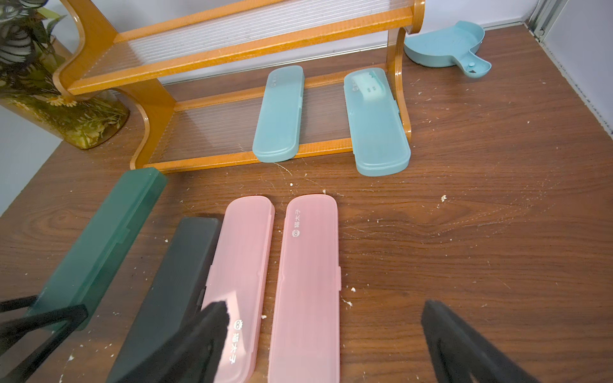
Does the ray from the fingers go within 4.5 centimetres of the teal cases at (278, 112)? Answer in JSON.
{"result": false}

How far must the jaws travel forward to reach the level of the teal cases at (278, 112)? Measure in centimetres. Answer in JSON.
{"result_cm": 34.7}

